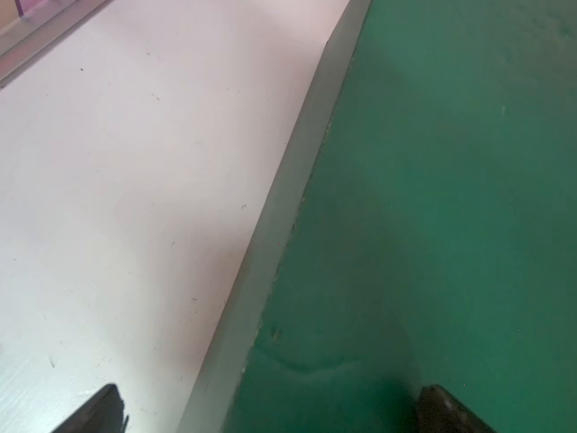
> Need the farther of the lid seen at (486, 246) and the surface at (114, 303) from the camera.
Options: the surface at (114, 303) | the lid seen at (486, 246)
the surface at (114, 303)
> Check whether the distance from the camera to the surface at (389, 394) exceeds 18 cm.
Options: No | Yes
No
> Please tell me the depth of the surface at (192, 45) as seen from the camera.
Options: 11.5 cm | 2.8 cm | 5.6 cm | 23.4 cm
23.4 cm
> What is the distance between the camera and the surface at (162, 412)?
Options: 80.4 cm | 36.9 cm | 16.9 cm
16.9 cm
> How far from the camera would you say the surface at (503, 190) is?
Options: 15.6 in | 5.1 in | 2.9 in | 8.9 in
5.1 in
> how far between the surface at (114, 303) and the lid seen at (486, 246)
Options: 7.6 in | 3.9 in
7.6 in
